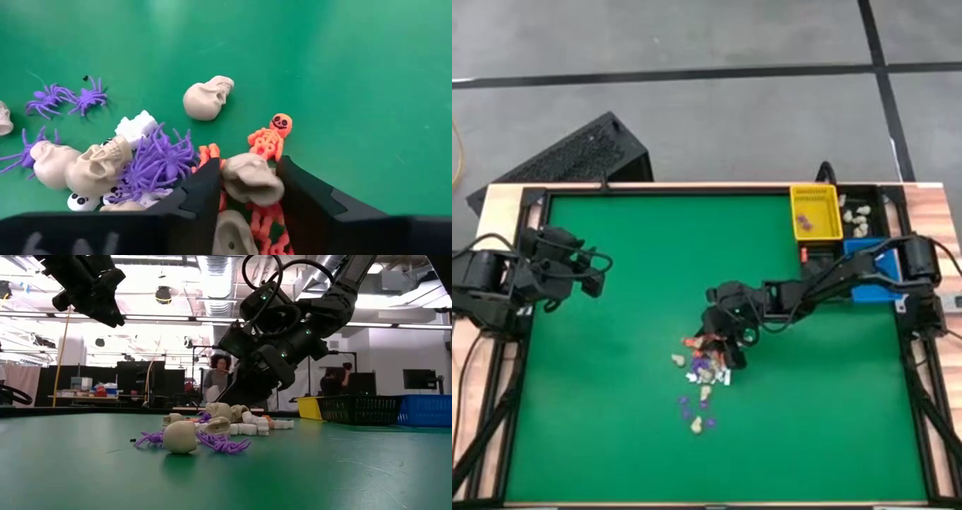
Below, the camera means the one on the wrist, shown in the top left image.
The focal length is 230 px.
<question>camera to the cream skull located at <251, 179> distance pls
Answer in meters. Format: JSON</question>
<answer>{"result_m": 0.095}</answer>
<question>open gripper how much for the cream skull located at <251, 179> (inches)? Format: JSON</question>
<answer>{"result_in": 1.1}</answer>
